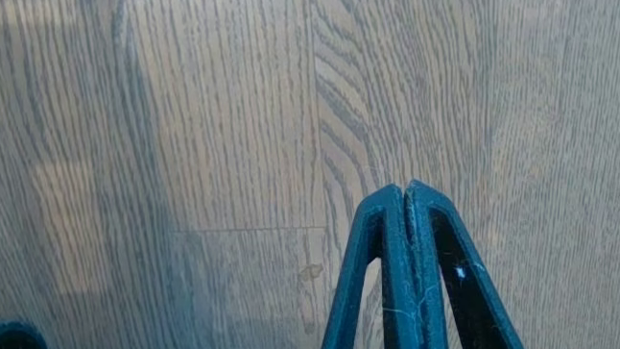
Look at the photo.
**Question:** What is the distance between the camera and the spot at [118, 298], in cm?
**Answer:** 53.3 centimetres

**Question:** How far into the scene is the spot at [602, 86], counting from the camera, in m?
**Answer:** 0.425 metres

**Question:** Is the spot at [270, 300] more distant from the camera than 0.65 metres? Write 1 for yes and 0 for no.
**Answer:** 0

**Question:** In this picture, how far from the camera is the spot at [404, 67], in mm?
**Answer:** 440 millimetres

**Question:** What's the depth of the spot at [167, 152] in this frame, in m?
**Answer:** 0.482 metres

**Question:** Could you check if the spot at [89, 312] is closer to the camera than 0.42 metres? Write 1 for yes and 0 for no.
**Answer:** 0

